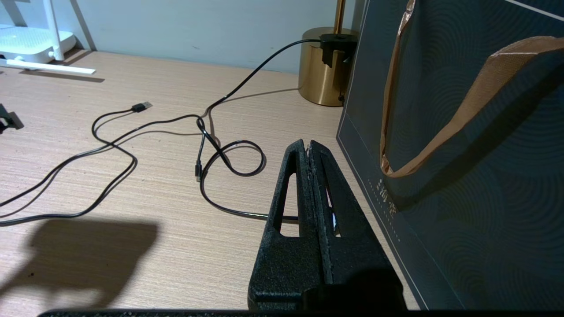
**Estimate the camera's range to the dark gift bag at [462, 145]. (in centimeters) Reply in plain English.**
Depth: 20.4 centimetres.

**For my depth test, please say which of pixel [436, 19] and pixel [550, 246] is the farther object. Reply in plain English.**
The farther one is pixel [436, 19].

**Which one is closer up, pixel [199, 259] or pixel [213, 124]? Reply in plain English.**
That's pixel [199, 259].

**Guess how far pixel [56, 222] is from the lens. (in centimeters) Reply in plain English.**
32.1 centimetres.

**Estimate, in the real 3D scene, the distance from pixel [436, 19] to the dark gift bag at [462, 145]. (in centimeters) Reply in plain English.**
That's roughly 9.5 centimetres.

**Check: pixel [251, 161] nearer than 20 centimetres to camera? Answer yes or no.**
no

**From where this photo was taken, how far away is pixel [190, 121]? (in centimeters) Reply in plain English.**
46.7 centimetres or so.

